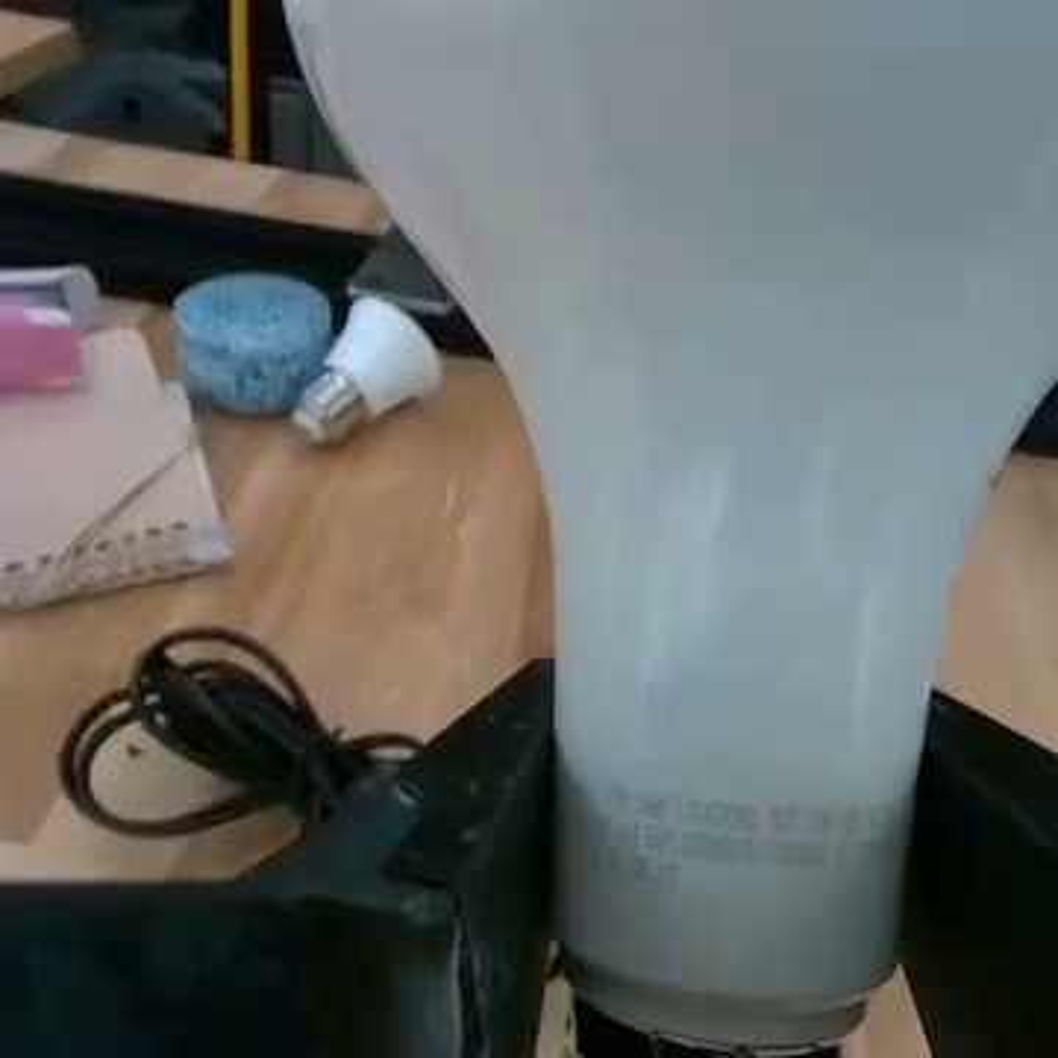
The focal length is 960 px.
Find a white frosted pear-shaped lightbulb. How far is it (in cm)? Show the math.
Location: (383, 362)
Edge pixels: (343, 435), (410, 318)
Apparent span = sqrt((410 - 343)**2 + (435 - 318)**2) = 135 px
Real span ~ 5.5 cm
Distance = focal length * real span / apparent span = 960 * 5.5 / 135 = 39.1 cm
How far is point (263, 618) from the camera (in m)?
0.313
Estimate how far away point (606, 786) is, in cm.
8.1
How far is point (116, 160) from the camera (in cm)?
56.7
